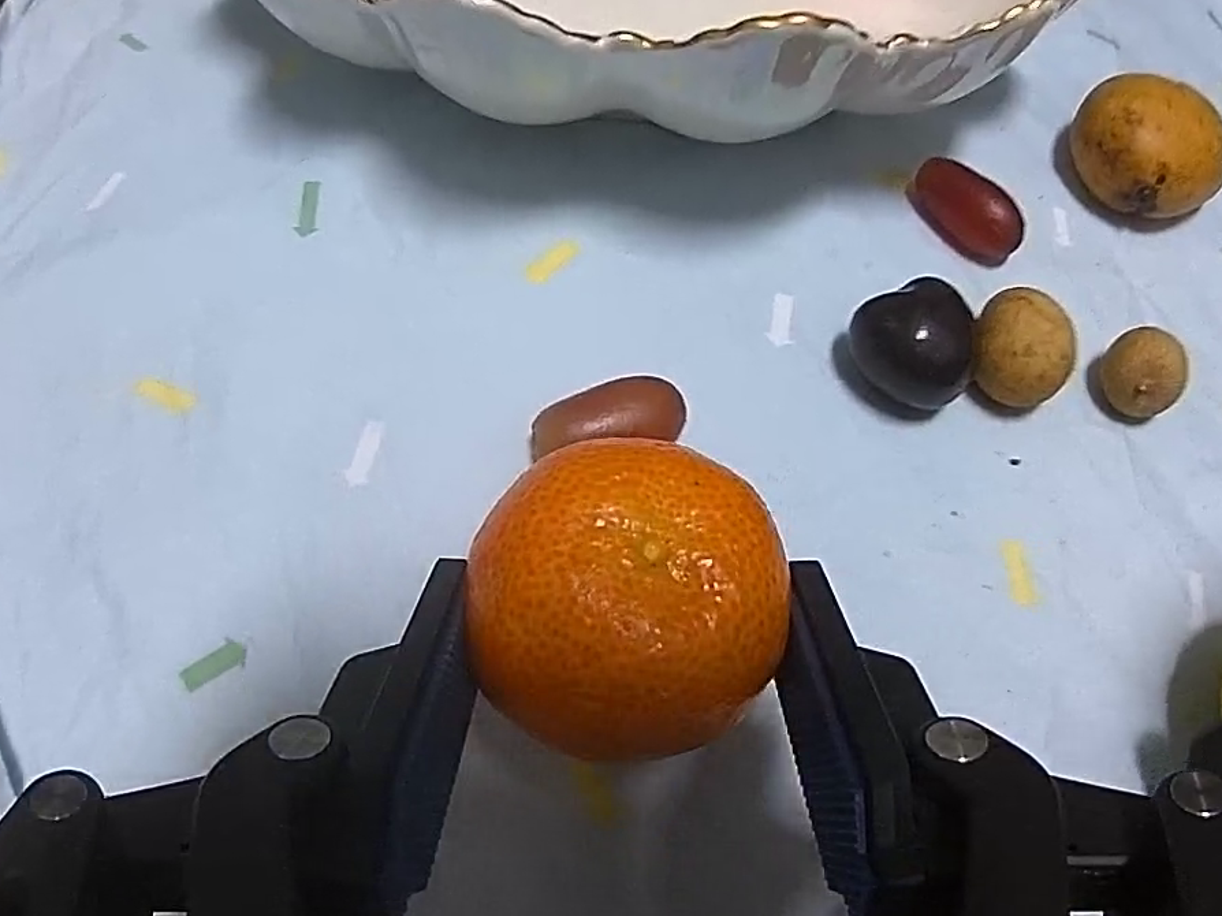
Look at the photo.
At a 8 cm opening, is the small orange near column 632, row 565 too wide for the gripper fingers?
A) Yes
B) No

B) No

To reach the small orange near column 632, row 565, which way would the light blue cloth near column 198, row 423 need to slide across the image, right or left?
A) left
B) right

B) right

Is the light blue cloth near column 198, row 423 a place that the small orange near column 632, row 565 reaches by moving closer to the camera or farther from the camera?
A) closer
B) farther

B) farther

